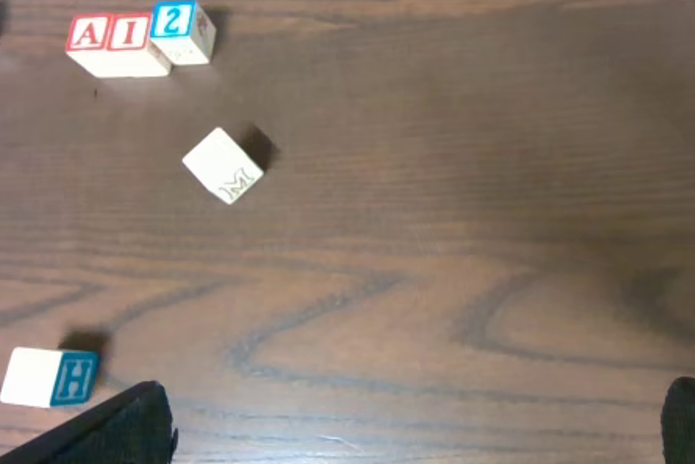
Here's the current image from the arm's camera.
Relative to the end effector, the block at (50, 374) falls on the left.
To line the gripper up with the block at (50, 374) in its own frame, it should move 8.0 inches left and 4.6 inches down.
